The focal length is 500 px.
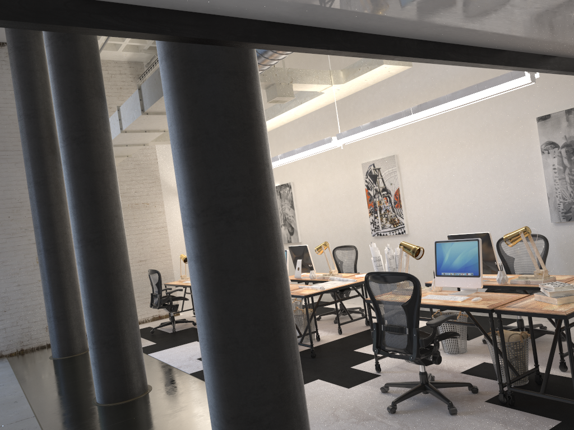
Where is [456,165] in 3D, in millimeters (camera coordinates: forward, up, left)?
(6516, 751, -2223)

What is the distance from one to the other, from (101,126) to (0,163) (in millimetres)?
4546

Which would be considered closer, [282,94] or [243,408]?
[243,408]

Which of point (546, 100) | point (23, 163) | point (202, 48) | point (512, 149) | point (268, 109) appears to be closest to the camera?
point (202, 48)

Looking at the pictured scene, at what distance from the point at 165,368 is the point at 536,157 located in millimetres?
5036

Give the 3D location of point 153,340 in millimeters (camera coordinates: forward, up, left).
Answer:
(7919, -1883, 2130)

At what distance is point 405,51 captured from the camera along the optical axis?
2.11 metres

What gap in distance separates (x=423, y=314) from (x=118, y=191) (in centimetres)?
442

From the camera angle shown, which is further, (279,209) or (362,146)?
(279,209)

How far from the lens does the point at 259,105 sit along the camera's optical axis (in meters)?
2.62

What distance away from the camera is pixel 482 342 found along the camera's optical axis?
17.2ft

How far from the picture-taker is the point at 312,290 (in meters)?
5.86

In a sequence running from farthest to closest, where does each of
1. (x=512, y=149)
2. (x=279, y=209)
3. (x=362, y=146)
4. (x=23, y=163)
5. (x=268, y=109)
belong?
(x=279, y=209) > (x=23, y=163) > (x=362, y=146) > (x=268, y=109) > (x=512, y=149)

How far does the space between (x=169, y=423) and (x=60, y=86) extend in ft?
11.3

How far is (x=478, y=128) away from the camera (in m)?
6.18

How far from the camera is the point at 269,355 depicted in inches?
97.9

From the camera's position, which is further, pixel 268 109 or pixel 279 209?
pixel 279 209

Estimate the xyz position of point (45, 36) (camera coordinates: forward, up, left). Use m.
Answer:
(5.12, 1.92, 2.49)

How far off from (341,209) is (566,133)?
3.94 meters

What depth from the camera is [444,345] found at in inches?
201

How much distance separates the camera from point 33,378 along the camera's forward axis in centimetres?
660

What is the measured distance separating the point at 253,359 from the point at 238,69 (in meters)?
1.46

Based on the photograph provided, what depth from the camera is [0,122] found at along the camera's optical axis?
8.63 m
